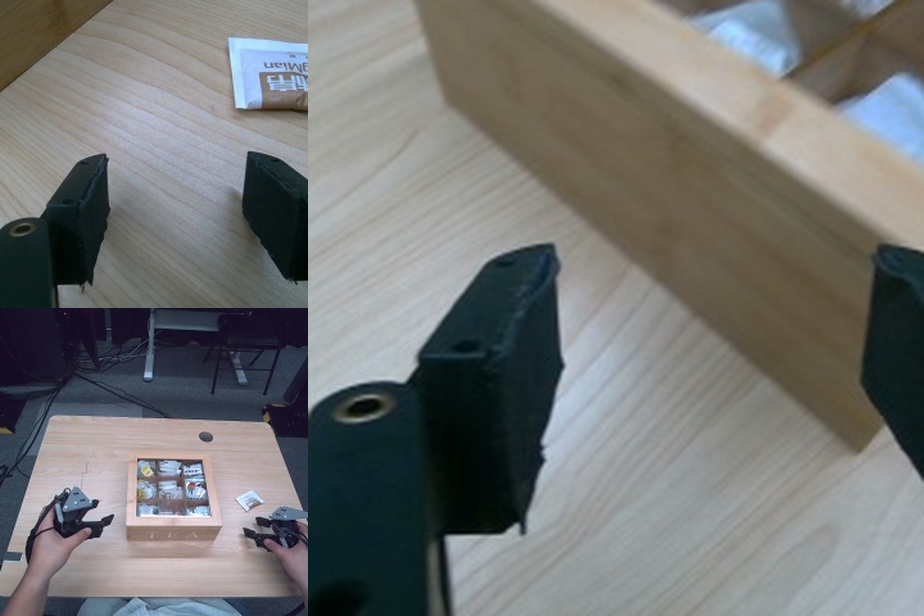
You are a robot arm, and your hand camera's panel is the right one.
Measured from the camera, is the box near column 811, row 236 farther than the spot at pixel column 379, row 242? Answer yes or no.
No
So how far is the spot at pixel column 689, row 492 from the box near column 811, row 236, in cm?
8.6 centimeters
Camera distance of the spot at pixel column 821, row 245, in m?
0.148 meters
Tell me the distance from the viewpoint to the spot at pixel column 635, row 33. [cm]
17.1 centimeters
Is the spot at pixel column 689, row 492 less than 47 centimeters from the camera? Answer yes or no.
Yes
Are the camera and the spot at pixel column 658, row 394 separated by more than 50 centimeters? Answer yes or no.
No
